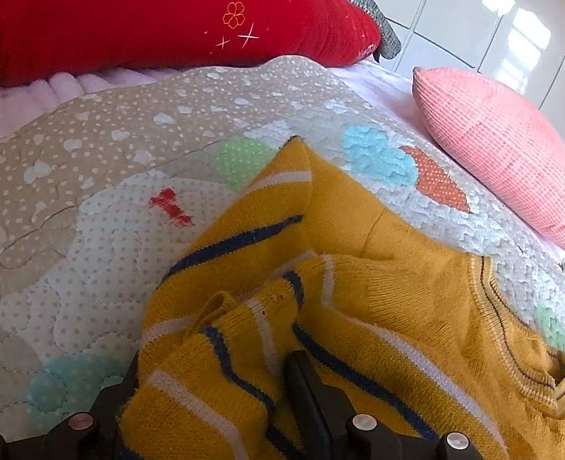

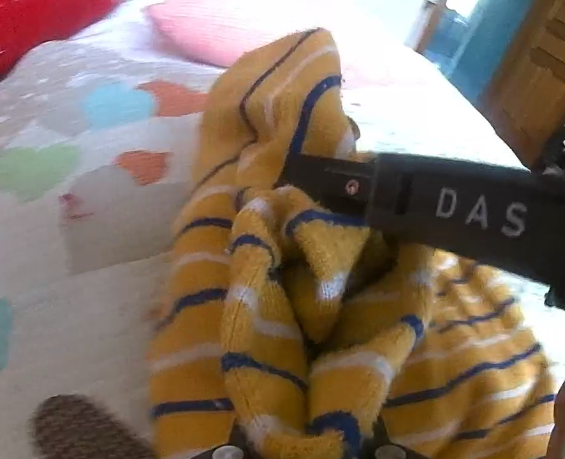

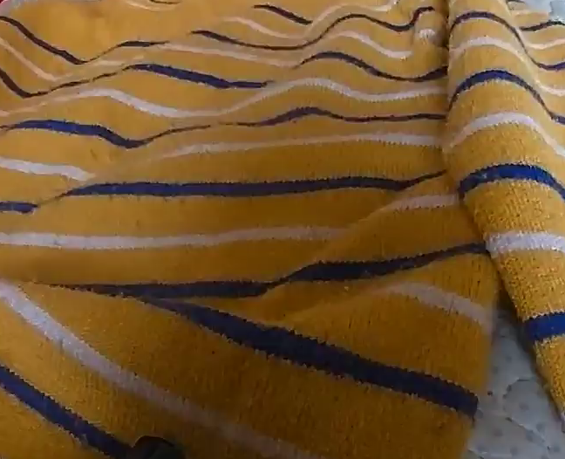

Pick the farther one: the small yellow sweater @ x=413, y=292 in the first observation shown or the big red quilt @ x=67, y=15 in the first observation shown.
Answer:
the big red quilt
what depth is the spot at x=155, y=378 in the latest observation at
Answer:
11.8 cm
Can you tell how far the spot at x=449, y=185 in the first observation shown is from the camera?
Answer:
33.0 cm
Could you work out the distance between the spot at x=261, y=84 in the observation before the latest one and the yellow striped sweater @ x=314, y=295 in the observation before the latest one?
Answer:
11.2 cm
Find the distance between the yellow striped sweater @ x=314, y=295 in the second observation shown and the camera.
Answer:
11.7 cm
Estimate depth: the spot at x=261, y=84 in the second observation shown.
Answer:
18.0 cm
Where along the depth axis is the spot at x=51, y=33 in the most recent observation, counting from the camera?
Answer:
34.0 cm
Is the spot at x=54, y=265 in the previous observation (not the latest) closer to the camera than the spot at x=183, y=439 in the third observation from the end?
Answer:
nope
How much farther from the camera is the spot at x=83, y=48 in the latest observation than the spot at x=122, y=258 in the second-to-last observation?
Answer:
6.9 cm
